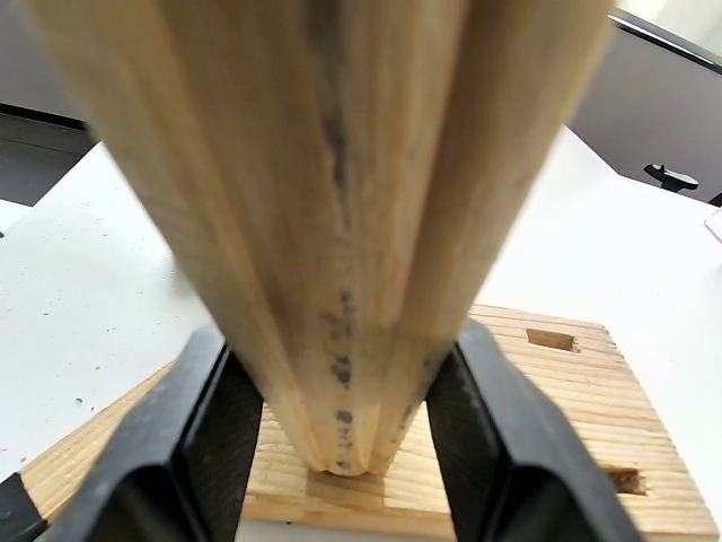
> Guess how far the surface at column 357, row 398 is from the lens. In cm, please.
Maybe 7.2 cm.
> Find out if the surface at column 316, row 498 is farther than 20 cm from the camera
No.
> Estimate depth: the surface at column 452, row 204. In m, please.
It's 0.043 m away.
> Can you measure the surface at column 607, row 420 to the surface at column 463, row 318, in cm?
My estimate is 13.9 cm.
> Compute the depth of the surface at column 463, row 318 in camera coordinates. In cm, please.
It's 6.1 cm away.
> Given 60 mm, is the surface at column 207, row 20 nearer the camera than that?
Yes.
